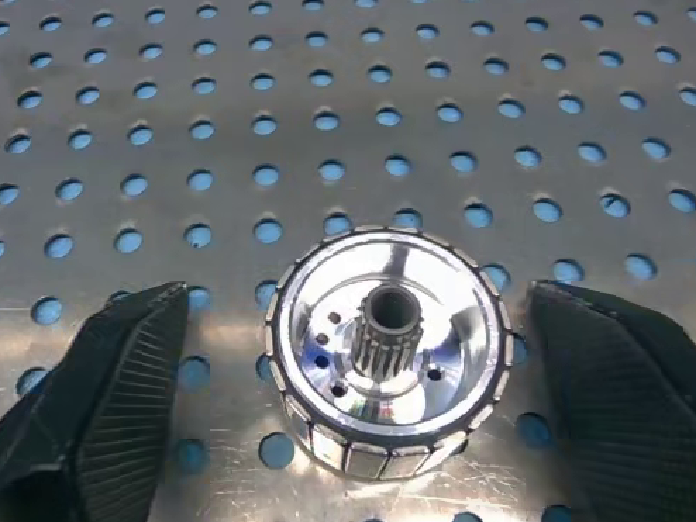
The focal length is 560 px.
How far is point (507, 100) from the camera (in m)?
0.15
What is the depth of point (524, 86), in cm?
15.3
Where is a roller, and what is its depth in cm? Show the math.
Position in the image: (388, 352)
Endpoints: (352, 231), (430, 469)
Span in pixels = sqrt((430 - 352)**2 + (469 - 231)**2) = 250 px
Physical span ~ 4.2 cm
Depth = focal length * physical span / span in pixels = 560 * 4.2 / 250 = 9.4 cm
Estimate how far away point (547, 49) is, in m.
0.16
